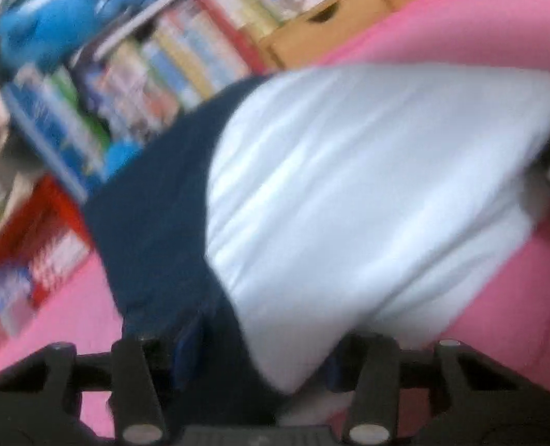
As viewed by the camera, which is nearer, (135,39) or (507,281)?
(507,281)

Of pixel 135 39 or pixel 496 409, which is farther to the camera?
pixel 135 39

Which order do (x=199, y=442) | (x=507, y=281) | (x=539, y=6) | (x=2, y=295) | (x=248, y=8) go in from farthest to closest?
(x=248, y=8)
(x=2, y=295)
(x=539, y=6)
(x=507, y=281)
(x=199, y=442)

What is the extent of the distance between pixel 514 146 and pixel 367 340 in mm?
74

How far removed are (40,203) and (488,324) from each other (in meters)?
0.544

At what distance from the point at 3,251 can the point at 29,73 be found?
267 millimetres

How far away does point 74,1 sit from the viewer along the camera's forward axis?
0.455m

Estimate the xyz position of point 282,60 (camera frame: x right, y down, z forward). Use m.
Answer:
(0.013, -0.248, 0.552)

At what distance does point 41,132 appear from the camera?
469 mm

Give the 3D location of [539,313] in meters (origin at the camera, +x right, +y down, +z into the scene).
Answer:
(0.081, 0.027, 0.095)

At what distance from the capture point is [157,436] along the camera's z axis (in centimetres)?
5.9

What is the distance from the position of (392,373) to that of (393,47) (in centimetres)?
43.6

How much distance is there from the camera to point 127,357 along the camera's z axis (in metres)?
0.084

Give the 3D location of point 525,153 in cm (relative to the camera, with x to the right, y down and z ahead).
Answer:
(7.8, -2.2, 10.1)

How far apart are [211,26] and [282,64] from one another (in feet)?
0.417

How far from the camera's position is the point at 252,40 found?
0.544m

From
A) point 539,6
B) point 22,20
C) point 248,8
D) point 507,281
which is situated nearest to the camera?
point 507,281

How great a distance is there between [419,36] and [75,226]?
0.518 m

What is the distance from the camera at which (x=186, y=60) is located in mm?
556

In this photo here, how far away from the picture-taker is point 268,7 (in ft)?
1.928

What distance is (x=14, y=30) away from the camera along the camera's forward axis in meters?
0.405

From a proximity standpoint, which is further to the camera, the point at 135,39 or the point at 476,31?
the point at 135,39

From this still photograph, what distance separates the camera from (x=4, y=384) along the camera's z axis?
6.7 centimetres
